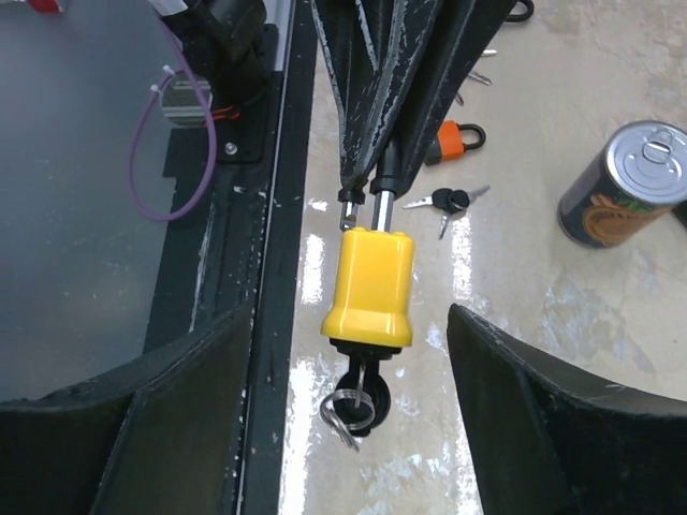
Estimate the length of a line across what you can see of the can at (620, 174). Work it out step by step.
Actual size ≈ 7.2 cm
Endpoints: (603, 149), (651, 221)
Size in the image = √((651 − 603)² + (221 − 149)²) = 87 px
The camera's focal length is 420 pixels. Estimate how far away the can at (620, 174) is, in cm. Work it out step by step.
Distance from the camera = focal length × actual size ÷ size in the image = 420 × 7.2 ÷ 87 = 34.8 cm
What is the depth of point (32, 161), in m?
0.51
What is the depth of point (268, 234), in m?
0.46
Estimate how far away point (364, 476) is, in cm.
37.6
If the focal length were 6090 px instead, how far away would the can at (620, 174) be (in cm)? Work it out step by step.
Distance from the camera = focal length × actual size ÷ size in the image = 6090 × 7.2 ÷ 87 = 504.0 cm
